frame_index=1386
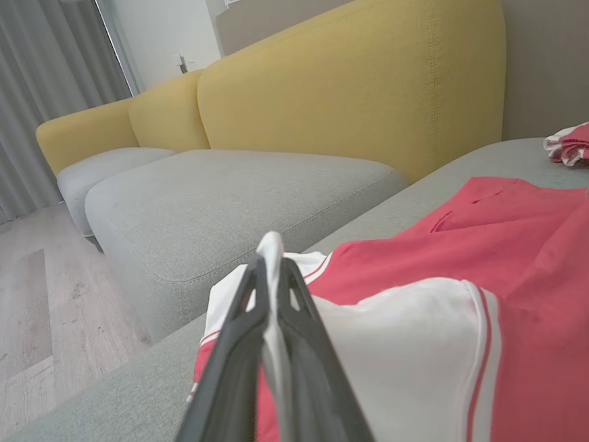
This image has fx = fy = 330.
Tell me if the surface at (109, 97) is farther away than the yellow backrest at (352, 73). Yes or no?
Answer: yes
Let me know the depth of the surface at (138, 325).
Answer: 0.935 m
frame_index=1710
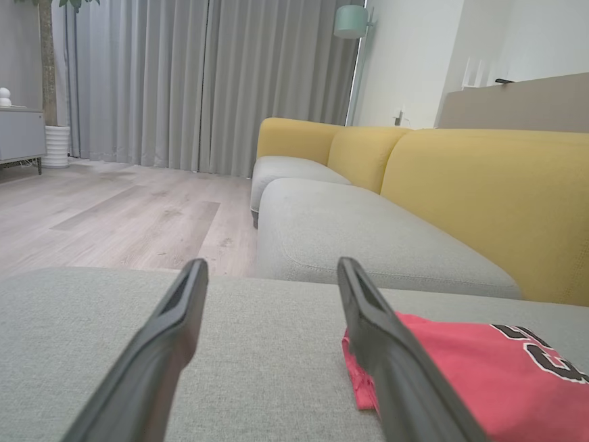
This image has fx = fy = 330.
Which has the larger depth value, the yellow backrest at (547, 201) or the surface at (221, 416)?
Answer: the yellow backrest at (547, 201)
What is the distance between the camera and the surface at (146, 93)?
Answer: 3.418 m
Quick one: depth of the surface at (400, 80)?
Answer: 2.432 m
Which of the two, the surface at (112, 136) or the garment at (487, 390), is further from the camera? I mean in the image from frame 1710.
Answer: the surface at (112, 136)
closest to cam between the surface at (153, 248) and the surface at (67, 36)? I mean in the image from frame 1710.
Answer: the surface at (153, 248)
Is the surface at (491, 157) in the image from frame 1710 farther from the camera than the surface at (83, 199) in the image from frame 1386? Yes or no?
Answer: no
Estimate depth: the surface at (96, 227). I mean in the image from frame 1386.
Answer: 0.983 m
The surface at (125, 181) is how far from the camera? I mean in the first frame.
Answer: 1.063 m
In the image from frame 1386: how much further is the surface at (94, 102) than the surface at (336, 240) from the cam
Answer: 2.553 m
